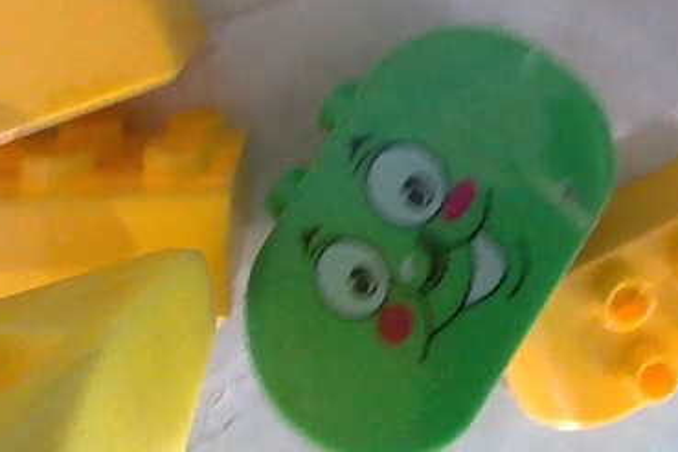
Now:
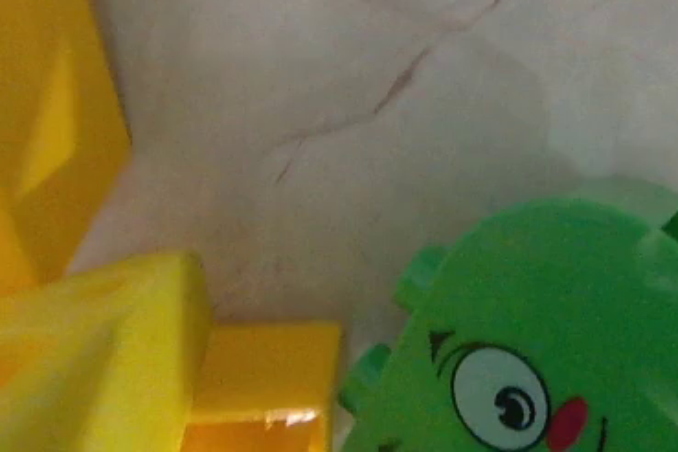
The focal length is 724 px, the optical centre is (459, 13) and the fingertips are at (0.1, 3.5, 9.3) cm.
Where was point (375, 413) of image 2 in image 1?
[298, 209]
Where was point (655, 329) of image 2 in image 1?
[533, 119]
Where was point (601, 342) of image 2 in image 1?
[491, 133]
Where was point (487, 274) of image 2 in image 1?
[400, 88]
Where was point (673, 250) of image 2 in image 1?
[549, 60]
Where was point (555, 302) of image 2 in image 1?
[455, 105]
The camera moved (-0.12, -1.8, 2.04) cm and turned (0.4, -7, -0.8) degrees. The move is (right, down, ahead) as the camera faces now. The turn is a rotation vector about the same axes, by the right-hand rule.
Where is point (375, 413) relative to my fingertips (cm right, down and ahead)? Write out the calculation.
In image 1: (298, 209)
Lens distortion: small
With the camera's turn undone = (298, 209) rotated by (-0.4, 7, 0.8) degrees = (386, 209)
Parallax in y = 209 - 413 = -204 px
Pixels from centre = 209 - 13 = 196 px
Depth = (focal length * move down - pixels from centre * move ahead) / parallax = (724 * (-1.8) - 196 * 2.04) / (-204) = (-1303.2 - 399.84) / (-204) = -1703.04 / (-204) = 8.3 cm
Right of the camera = (x - centre x) * depth / focal length = (375 - 459) * 8.3 / 724 = -1.0 cm
Down from the camera = (y - centre y) * depth / focal length = (413 - 13) * 8.3 / 724 = 4.6 cm
From the fingertips = (right, down, depth) - fingertips = (-1.0, 4.6, 8.3) - (0.1, 3.5, 9.3) = (-1.1, 1.1, -1.0) cm
Would the fingertips close on that exact spot? yes
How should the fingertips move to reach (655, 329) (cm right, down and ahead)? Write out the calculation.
In image 1: (533, 119)
Lens distortion: small
With the camera's turn undone = (533, 119) rotated by (-0.4, 7, 0.8) degrees = (623, 128)
Parallax in y = 128 - 329 = -201 px
Pixels from centre = 128 - 13 = 115 px
Depth = (focal length * move down - pixels from centre * move ahead) / parallax = (724 * (-1.8) - 115 * 2.04) / (-201) = (-1303.2 - 234.6) / (-201) = -1537.8 / (-201) = 7.7 cm
Right of the camera = (x - centre x) * depth / focal length = (655 - 459) * 7.7 / 724 = 2.1 cm
Down from the camera = (y - centre y) * depth / focal length = (329 - 13) * 7.7 / 724 = 3.4 cm
From the fingertips = (right, down, depth) - fingertips = (2.1, 3.4, 7.7) - (0.1, 3.5, 9.3) = (2.0, -0.1, -1.6) cm
Would the fingertips close on that exact spot? maybe
